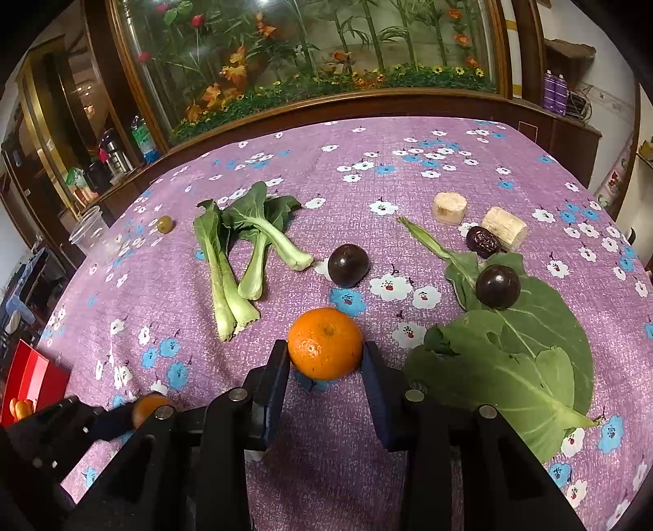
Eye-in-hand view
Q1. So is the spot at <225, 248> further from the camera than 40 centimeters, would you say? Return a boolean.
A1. false

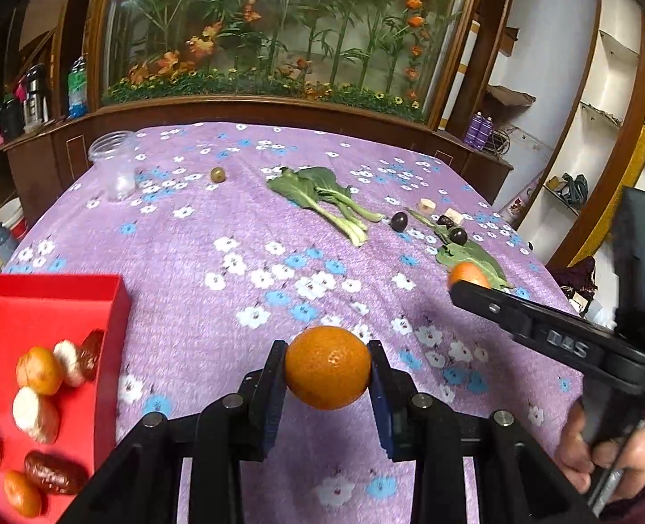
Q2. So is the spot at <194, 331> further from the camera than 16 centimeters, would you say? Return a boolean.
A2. true

